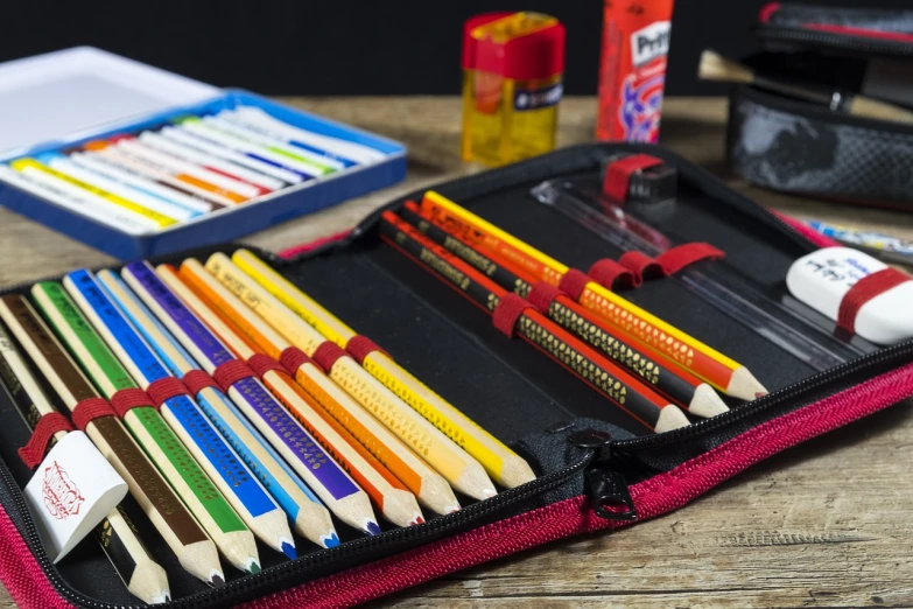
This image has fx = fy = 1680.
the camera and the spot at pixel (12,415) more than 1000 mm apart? no
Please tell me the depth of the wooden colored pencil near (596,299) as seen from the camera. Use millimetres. 662 mm
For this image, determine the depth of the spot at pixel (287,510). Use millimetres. 539 mm
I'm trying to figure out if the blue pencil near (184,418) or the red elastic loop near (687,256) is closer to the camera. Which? the blue pencil
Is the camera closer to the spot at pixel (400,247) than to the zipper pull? no
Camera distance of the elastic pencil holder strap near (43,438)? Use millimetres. 573 mm
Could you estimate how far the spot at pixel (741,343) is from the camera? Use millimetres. 650 mm
